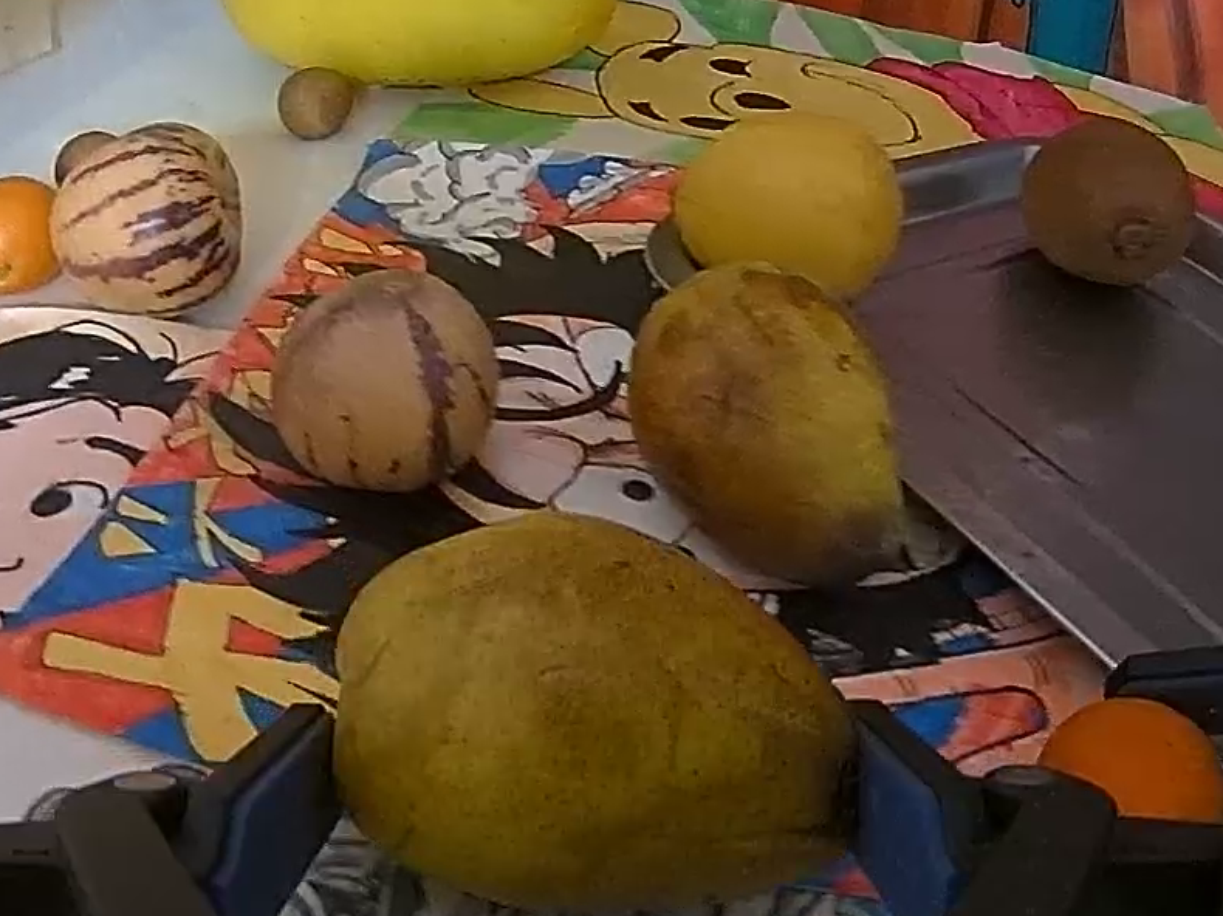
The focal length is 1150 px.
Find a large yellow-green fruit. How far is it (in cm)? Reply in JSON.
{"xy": [568, 717], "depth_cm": 12.7}
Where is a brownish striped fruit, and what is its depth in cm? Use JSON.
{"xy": [147, 228], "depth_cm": 26.2}
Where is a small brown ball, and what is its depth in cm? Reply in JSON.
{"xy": [319, 96], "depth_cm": 39.1}
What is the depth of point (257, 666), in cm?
19.3
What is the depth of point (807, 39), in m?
0.537
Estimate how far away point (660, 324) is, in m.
0.227
